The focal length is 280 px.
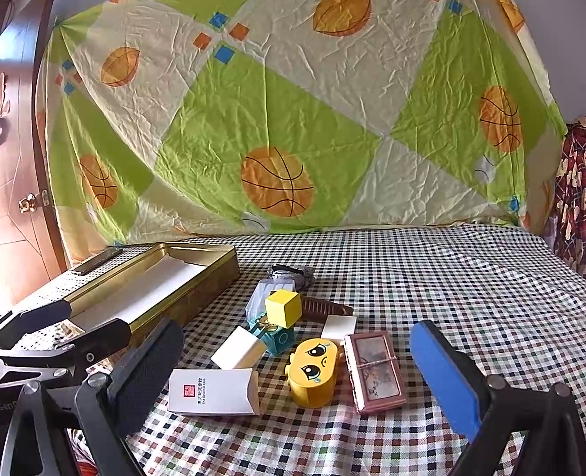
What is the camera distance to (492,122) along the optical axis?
18.46 inches

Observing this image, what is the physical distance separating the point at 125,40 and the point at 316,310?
79.1cm

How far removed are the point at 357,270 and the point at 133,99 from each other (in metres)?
0.65

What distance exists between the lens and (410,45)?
1.471ft

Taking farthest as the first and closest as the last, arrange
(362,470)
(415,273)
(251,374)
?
(415,273)
(251,374)
(362,470)

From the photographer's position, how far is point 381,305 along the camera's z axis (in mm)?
341

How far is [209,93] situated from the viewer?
20.83 inches

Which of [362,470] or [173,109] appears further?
[173,109]

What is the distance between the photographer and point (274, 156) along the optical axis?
1.851ft

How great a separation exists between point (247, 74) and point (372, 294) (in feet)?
1.64

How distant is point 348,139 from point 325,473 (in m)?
0.55

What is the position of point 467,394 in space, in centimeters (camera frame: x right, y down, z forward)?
(5.2, 4.6, 5.9)

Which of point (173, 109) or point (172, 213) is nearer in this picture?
point (173, 109)

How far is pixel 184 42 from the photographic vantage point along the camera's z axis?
488 millimetres

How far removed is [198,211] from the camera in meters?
0.65

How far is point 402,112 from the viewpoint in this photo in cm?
50.3

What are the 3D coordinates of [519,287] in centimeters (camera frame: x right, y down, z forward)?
(33.9, 7.3, 30.5)

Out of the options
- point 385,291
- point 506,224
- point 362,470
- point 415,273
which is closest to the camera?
point 362,470

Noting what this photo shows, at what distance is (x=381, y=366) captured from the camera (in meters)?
0.20

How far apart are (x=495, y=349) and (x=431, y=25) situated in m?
0.64

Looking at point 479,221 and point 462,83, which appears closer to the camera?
point 462,83

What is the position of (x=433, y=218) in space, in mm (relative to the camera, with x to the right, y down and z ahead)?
(318, -45, 566)

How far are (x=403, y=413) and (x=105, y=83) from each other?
2.909 ft
